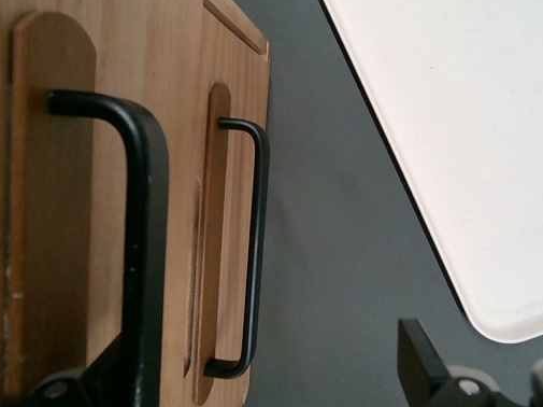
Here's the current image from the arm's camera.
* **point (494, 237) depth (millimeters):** 347
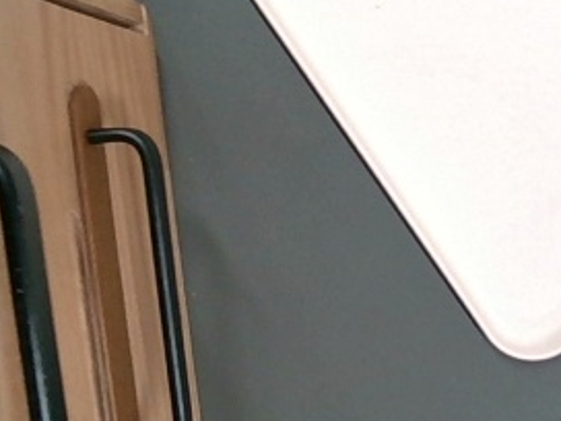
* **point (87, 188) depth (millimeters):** 385
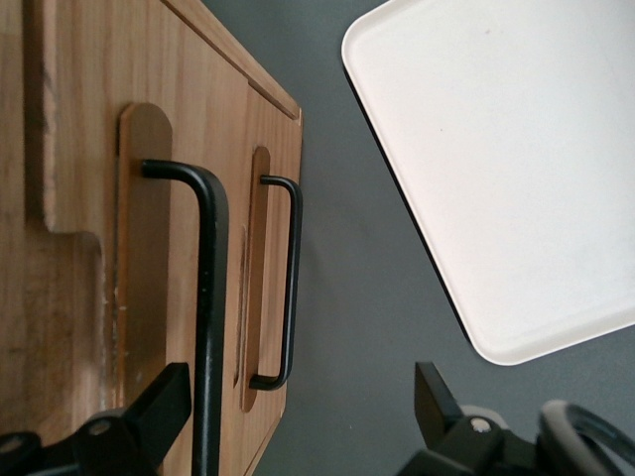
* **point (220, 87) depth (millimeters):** 210
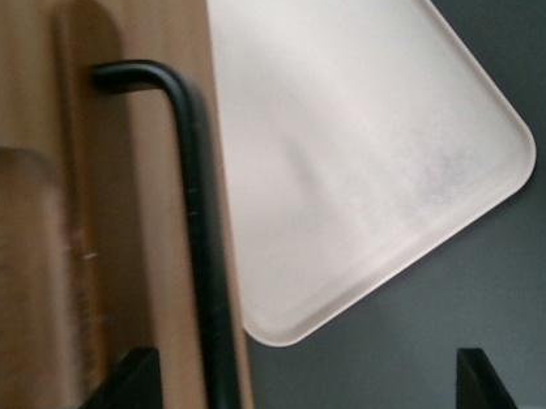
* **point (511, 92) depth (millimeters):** 349
